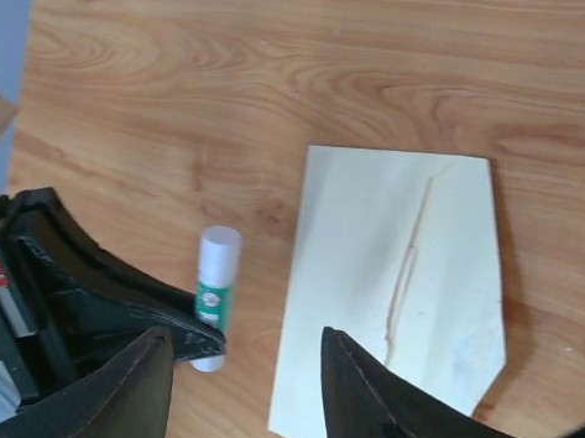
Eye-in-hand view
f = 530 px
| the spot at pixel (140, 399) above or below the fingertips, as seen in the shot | Below. |
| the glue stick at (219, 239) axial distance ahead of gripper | 3.9 in. |
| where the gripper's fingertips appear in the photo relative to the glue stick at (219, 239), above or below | Below. |
